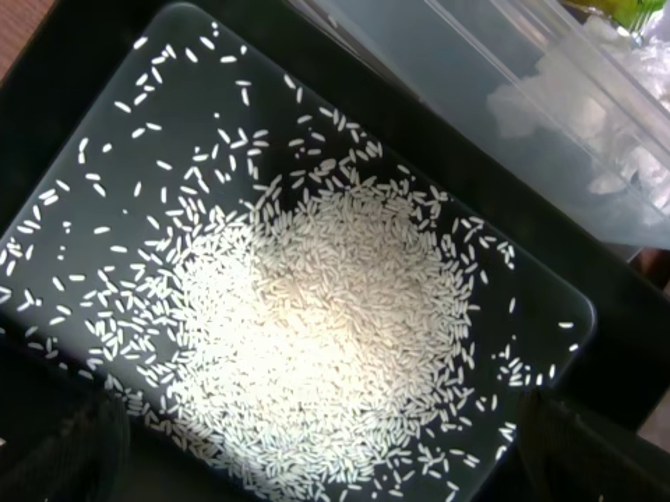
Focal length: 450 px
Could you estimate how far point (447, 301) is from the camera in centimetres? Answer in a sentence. In camera coordinates, point (447, 301) has a depth of 21.1 centimeters.
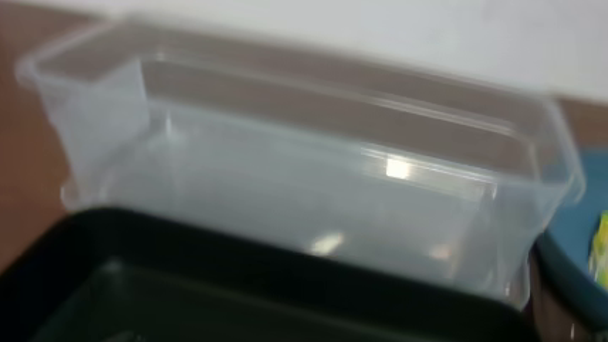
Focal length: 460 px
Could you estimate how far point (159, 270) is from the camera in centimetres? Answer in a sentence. In camera coordinates, point (159, 270) has a depth of 29.5 centimeters.
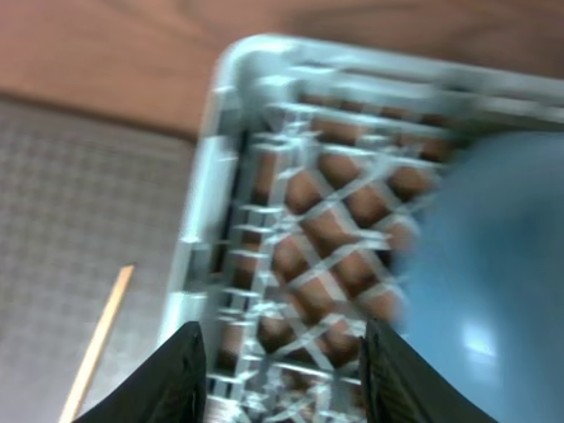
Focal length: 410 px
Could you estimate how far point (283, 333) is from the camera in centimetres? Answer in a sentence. In camera coordinates, point (283, 333) has a depth of 33.2 centimeters.
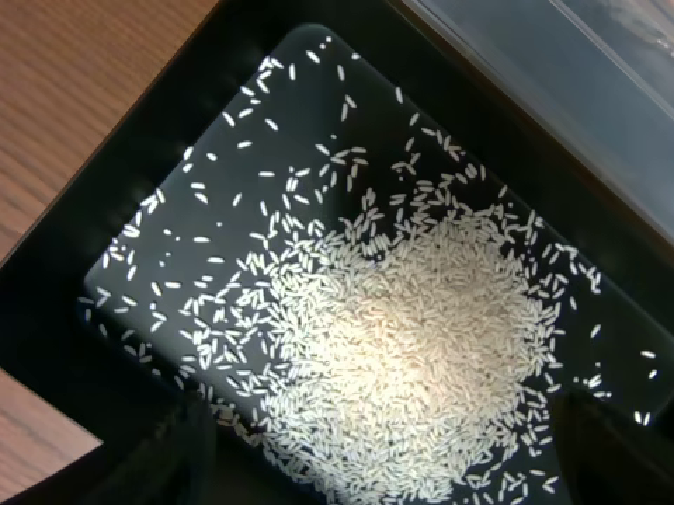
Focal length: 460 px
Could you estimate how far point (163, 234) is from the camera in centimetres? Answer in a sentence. In camera coordinates, point (163, 234) has a depth of 20.7 centimeters.
